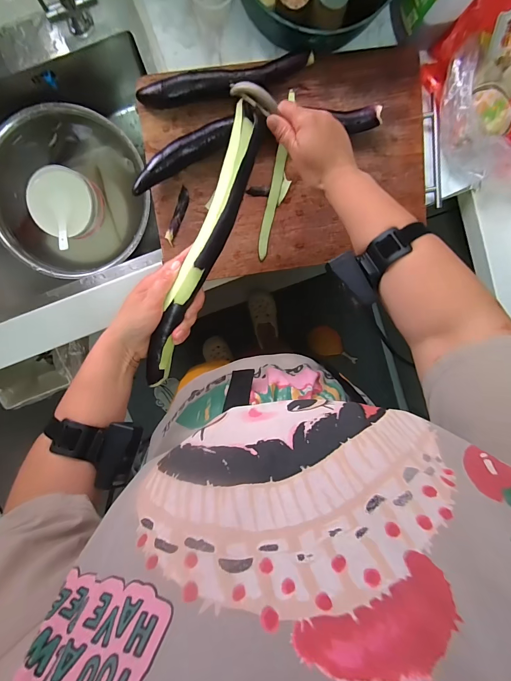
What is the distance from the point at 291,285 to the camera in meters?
1.48

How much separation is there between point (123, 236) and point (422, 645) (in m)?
0.77

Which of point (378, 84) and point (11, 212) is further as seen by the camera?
point (11, 212)

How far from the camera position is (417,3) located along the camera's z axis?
512 mm

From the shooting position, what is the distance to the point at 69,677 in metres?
0.16

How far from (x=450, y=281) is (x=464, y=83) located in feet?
1.48

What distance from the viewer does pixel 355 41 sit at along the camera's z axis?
1.938 feet

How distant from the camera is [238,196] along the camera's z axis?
1.374ft

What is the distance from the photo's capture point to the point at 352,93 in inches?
22.40

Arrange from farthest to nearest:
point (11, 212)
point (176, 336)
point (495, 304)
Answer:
point (11, 212), point (176, 336), point (495, 304)

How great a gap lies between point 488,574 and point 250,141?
1.501ft

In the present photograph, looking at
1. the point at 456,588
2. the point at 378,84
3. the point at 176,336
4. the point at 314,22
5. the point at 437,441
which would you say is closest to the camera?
the point at 456,588

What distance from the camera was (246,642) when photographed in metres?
0.16

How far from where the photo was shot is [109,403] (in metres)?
0.37

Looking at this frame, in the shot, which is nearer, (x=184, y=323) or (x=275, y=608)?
(x=275, y=608)

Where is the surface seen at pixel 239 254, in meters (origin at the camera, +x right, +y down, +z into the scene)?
(-0.031, -0.161, 0.591)

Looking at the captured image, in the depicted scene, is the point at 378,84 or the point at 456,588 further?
the point at 378,84

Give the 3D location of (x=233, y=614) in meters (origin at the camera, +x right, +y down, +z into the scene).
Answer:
(-0.013, 0.148, 0.174)

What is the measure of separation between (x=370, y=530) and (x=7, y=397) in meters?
0.83

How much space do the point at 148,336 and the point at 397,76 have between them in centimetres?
62.8

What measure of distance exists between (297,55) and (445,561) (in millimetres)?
680

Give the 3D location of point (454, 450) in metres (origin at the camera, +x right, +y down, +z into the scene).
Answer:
(0.142, 0.079, 0.235)

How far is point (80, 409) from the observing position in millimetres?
354
